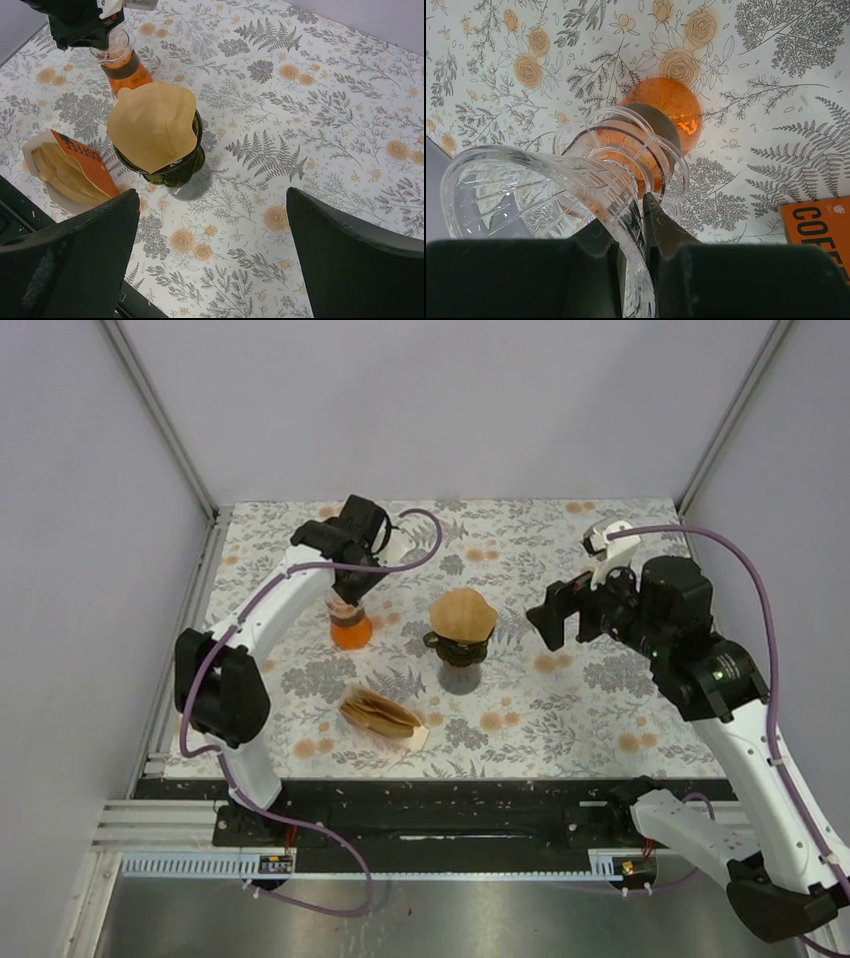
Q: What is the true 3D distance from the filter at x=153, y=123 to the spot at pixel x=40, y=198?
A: 34.0 centimetres
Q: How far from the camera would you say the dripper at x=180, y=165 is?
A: 28.2 centimetres
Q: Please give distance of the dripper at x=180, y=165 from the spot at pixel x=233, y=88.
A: 32.7 centimetres
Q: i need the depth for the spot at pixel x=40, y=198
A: 50.6 centimetres
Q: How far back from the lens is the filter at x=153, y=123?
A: 33.1 centimetres
